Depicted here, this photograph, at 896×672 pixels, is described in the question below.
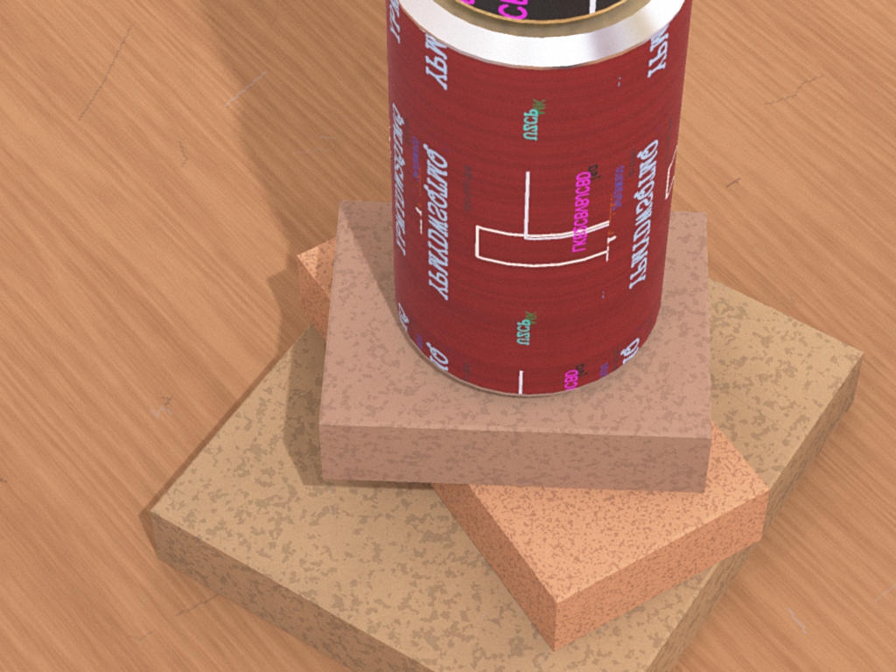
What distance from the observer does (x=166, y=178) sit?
74.8 cm

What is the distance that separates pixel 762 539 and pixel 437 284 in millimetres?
140

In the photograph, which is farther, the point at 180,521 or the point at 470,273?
the point at 180,521

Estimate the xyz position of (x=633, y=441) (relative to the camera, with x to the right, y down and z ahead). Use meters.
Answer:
(0.044, 0.025, 0.602)

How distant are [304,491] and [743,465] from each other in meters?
0.11

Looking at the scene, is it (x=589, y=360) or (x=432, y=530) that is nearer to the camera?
(x=589, y=360)

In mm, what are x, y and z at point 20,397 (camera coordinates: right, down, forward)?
(-119, 17, 698)

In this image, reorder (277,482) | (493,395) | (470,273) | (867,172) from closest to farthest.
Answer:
(470,273), (493,395), (277,482), (867,172)

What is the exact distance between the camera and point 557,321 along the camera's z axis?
1.899ft

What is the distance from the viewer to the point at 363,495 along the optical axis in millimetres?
648

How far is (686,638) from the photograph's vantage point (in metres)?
0.64

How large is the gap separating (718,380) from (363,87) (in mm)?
165

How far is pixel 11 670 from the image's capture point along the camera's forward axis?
64.5 cm

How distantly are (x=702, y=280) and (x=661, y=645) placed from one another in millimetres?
92

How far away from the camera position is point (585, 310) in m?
0.58

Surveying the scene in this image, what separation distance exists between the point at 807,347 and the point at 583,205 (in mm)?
149

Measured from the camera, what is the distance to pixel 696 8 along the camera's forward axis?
31.11 inches

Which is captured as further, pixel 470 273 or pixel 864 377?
pixel 864 377

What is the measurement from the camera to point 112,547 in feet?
2.19

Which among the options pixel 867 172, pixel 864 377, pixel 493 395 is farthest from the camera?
pixel 867 172

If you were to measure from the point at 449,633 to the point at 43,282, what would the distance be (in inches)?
7.02

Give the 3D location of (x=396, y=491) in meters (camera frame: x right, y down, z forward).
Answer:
(-0.013, 0.040, 0.649)

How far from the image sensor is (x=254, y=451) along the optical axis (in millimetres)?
657
